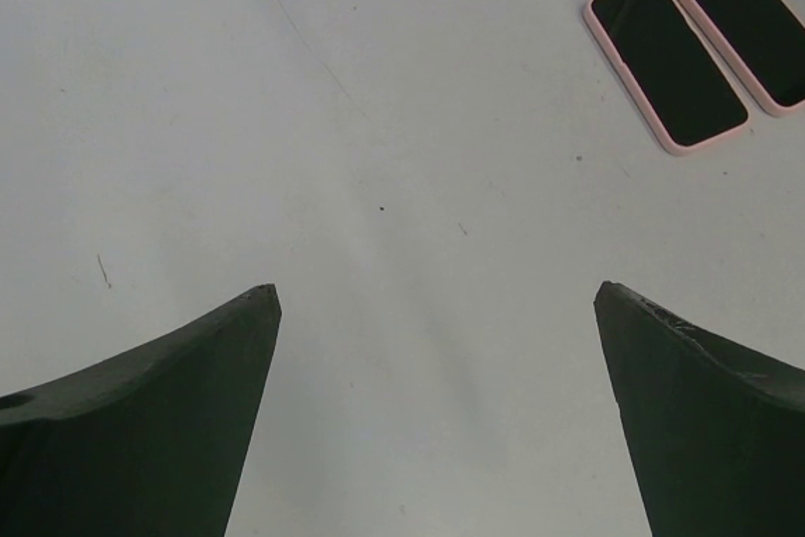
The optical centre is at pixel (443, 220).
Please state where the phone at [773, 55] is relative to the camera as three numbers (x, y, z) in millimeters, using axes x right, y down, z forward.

(269, -135, 442)

